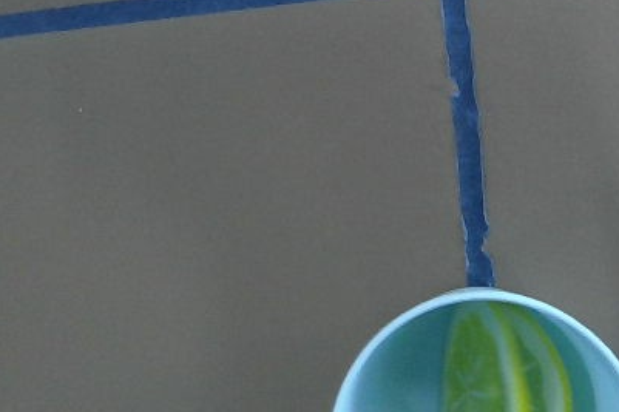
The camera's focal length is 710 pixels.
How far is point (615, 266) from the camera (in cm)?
24.8
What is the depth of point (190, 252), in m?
0.269
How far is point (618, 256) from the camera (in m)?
0.249
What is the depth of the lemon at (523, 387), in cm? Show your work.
Real size ≈ 3.9 cm
Endpoints: (443, 387), (570, 387)
Size in the image = 570 - 443 = 127 px
Distance from the camera = focal length × real size / size in the image = 710 × 3.9 / 127 = 21.8 cm
